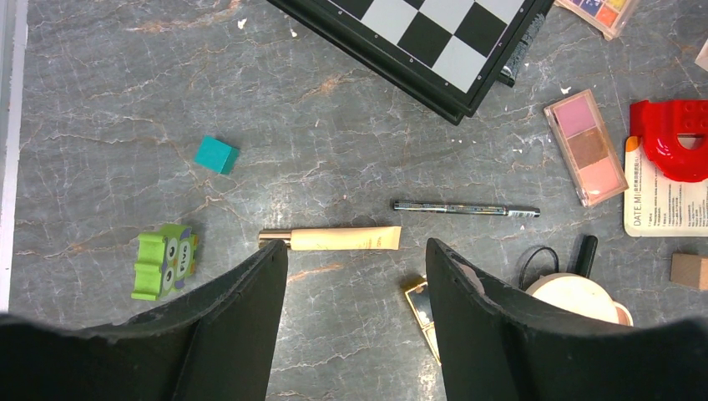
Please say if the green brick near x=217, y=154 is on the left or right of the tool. left
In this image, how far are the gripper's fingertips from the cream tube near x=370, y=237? 17.3 centimetres
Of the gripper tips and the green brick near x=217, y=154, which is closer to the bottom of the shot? the gripper tips
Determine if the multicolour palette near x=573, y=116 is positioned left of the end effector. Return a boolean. false
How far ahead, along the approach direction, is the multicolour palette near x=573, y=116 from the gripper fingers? 19.9 centimetres
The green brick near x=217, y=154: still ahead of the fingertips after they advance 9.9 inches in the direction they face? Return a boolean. false
